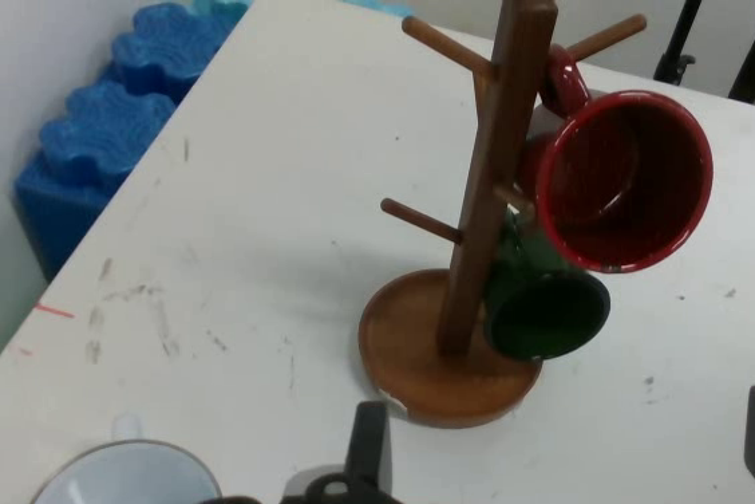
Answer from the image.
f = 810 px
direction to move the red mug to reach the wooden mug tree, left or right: left
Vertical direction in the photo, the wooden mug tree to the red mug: up.
